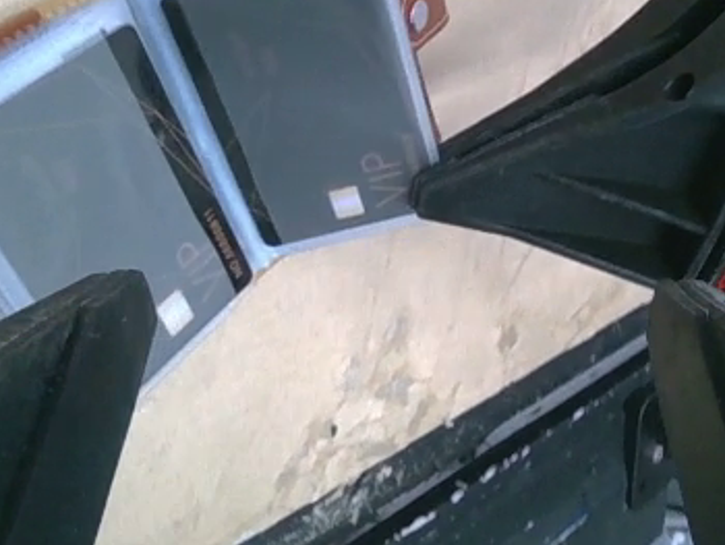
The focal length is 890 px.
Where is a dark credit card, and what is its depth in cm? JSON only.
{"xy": [286, 40], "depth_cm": 23.0}
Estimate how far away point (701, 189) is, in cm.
24.2
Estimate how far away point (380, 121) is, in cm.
24.5
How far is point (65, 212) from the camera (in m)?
0.209
